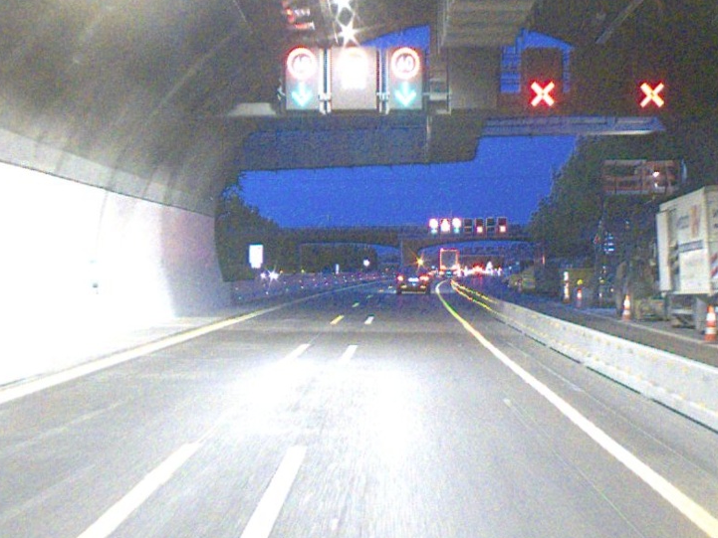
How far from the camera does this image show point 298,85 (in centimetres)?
3969

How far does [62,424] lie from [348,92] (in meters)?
24.8

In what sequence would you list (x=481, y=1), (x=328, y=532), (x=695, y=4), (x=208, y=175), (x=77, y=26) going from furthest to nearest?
(x=208, y=175) → (x=695, y=4) → (x=481, y=1) → (x=77, y=26) → (x=328, y=532)

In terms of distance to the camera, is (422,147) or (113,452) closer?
(113,452)

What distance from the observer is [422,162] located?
2319 inches

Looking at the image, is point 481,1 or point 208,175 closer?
point 481,1

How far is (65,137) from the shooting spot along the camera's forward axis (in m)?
28.9

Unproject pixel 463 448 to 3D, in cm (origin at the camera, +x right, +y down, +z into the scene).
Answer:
(91, 148, 1397)

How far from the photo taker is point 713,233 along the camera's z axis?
34.9 m

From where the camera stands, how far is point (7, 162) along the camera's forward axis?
25.7 meters

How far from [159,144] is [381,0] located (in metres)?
6.65

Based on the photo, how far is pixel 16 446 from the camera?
13926 mm

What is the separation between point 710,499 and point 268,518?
299cm

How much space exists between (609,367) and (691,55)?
18.6m

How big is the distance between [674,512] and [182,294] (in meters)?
38.2

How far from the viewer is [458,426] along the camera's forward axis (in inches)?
615

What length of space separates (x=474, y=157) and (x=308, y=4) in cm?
2155

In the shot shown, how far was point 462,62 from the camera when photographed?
39579 millimetres

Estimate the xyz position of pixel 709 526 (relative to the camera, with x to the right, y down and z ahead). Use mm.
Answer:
(2108, 1474, 9592)

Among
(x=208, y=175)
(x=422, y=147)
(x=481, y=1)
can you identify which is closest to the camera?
(x=481, y=1)

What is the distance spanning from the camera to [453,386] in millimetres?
20611

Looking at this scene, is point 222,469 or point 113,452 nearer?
point 222,469

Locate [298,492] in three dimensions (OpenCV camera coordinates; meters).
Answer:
(-0.41, 1.45, 10.98)
